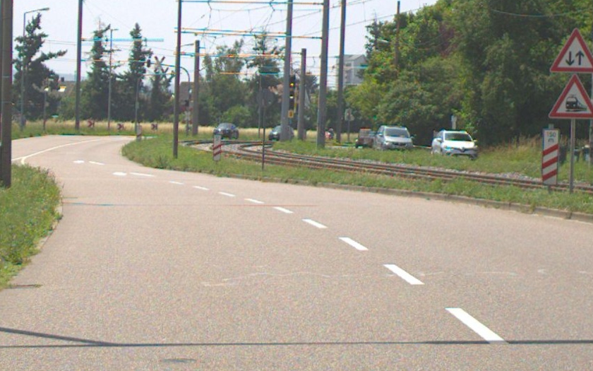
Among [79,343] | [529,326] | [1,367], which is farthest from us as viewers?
[529,326]

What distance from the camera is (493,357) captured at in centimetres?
1482

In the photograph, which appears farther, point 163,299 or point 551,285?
point 551,285

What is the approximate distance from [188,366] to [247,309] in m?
4.42

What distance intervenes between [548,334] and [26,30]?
3201cm

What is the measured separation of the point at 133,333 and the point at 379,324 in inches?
70.7

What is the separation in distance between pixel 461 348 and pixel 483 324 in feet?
5.71

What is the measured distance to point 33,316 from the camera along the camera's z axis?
18004 millimetres

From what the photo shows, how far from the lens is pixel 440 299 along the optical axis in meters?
19.4

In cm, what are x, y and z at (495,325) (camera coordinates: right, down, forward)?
(141, 98, 1718)

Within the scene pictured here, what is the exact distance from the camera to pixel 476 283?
21.4 meters

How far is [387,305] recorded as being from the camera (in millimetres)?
18861

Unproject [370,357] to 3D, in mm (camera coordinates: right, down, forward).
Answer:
(453, 1046, 14825)

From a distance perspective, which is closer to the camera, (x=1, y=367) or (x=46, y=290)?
(x=1, y=367)

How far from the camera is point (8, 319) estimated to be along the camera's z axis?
17.9 metres

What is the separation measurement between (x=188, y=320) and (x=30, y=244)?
28.4ft

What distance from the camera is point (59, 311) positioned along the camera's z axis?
61.1 ft

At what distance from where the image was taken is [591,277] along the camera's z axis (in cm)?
2222

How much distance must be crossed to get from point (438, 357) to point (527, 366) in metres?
0.73

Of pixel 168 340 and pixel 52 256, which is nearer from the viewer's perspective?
pixel 168 340

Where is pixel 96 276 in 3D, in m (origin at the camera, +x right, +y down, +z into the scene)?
(-1.88, 0.85, 22.71)

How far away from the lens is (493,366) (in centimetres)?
1433

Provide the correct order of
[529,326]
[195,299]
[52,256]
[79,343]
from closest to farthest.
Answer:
1. [79,343]
2. [529,326]
3. [195,299]
4. [52,256]
